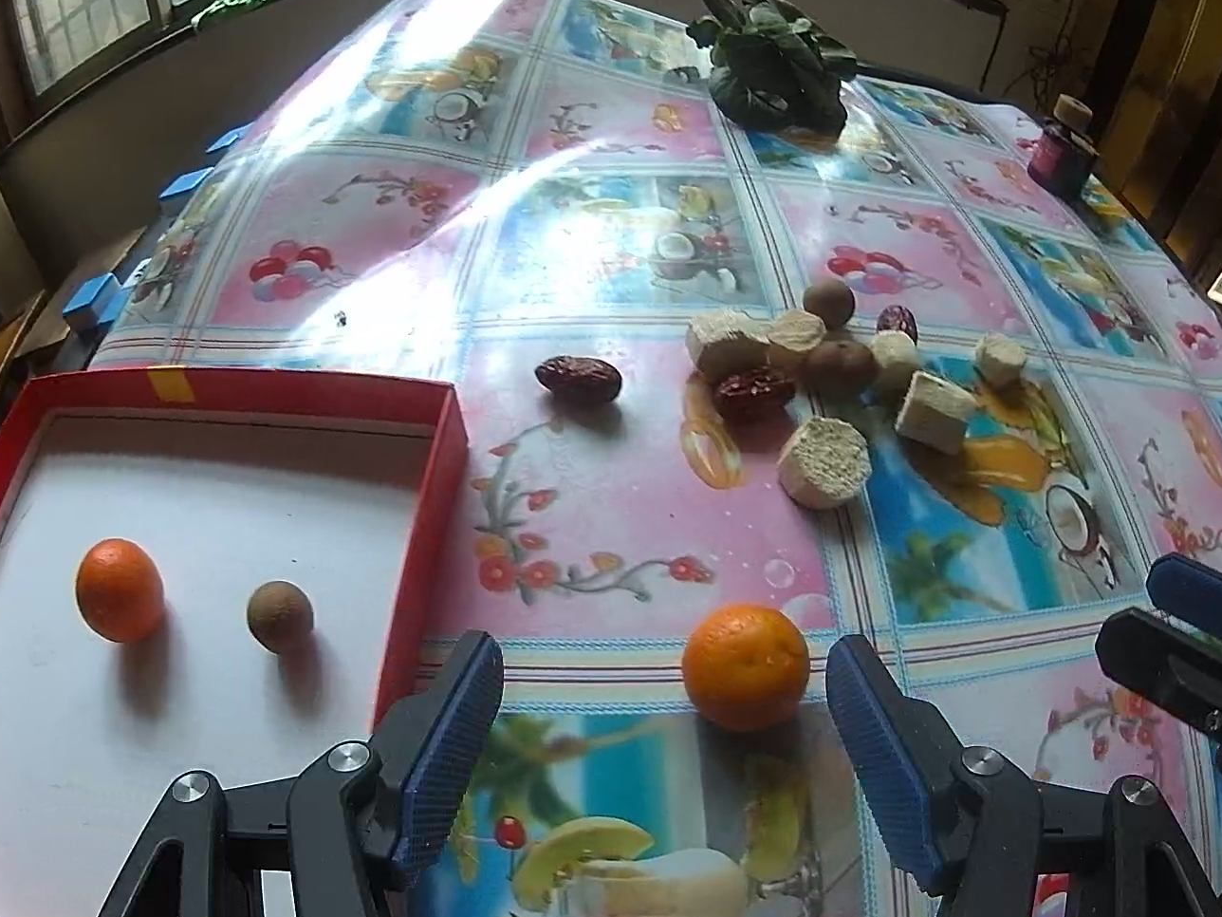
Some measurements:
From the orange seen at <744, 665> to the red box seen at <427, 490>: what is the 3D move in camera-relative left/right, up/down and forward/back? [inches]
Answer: left: 3.4 inches, up: 1.7 inches, forward: 0.7 inches
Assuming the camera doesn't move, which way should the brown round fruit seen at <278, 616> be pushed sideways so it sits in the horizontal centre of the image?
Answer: right
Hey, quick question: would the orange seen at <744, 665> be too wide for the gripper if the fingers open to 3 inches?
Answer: no
